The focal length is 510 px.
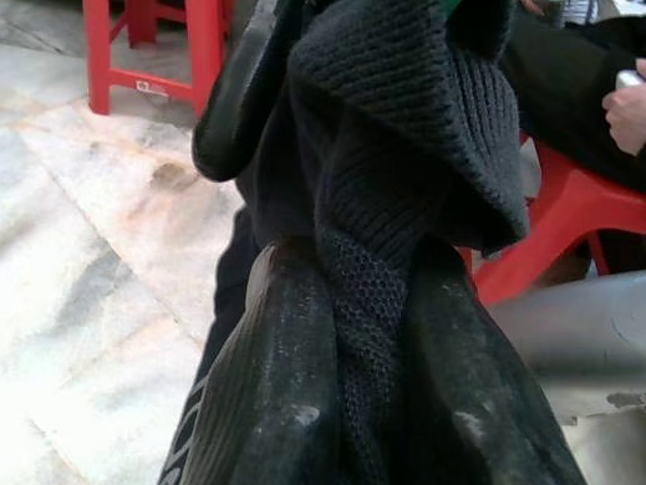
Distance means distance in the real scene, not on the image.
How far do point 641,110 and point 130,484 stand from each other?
0.87 meters

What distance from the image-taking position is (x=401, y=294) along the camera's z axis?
6.7 cm

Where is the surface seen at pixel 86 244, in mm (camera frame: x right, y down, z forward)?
(-475, 3, 1002)

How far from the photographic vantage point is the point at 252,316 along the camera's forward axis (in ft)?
0.21

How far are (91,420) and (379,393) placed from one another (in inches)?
35.04

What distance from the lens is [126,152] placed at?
3.879ft

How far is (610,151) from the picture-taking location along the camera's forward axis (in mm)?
653

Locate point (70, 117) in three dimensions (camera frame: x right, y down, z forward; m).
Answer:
(-0.615, -0.305, 1.201)

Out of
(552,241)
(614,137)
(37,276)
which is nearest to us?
(614,137)

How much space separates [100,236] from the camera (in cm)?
102.2

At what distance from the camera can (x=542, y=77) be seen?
665 mm

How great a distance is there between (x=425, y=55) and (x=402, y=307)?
0.03 metres

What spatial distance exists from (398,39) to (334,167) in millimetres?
19

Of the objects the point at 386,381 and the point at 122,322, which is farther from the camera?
the point at 122,322

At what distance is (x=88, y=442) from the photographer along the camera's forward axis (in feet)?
2.63

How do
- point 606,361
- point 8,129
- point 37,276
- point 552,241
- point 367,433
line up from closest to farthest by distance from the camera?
point 367,433 < point 606,361 < point 552,241 < point 37,276 < point 8,129

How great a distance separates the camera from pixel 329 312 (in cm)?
6.5

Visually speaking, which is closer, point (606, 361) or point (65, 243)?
point (606, 361)

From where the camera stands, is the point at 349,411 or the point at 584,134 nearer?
the point at 349,411

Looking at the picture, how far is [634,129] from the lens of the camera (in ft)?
1.92

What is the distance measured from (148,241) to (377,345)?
3.449 ft

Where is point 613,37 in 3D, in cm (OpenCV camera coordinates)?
(45.1, -31.8, 77.0)
